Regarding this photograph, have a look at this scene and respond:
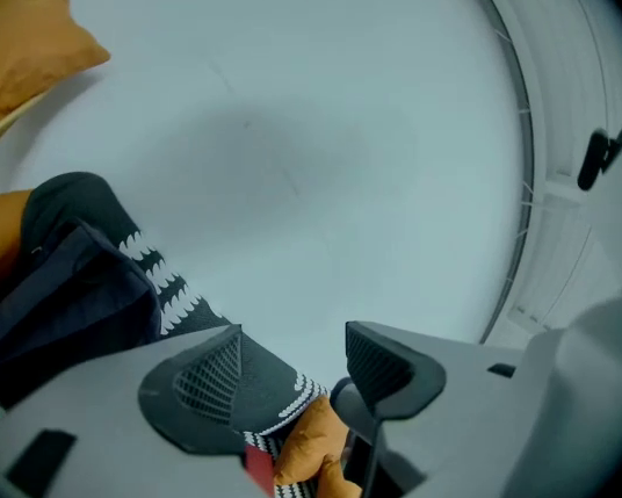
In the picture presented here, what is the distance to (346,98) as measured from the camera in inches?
11.76

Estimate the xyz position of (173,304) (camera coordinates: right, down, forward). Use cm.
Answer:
(-25.6, 11.0, 26.7)

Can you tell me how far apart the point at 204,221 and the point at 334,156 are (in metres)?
0.293

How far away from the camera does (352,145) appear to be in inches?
13.60

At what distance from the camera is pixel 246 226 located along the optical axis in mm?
326

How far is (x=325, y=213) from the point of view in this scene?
1.248 ft

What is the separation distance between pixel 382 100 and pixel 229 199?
1.368 feet

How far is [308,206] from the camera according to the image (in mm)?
360

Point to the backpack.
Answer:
[69,303]

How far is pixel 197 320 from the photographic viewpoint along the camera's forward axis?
0.992ft

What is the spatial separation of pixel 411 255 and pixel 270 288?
1.467 ft

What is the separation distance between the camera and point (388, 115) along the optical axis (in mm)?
346

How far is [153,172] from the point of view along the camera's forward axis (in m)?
0.222

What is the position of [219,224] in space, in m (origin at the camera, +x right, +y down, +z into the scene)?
(-0.173, -0.046, 0.304)

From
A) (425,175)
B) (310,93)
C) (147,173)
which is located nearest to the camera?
(147,173)

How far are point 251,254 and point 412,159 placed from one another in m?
0.483

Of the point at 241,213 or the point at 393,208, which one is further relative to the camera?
the point at 393,208

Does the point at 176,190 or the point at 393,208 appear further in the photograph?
the point at 393,208
